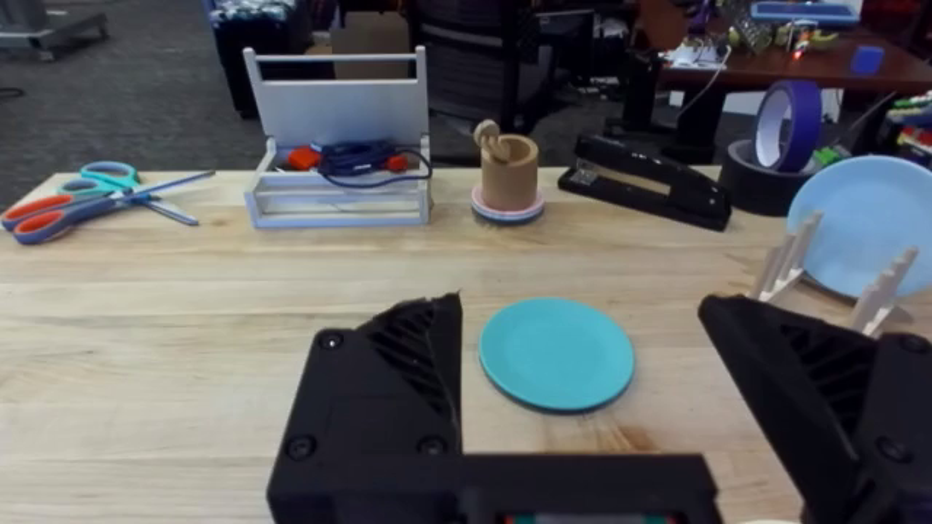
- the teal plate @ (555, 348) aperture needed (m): 0.113
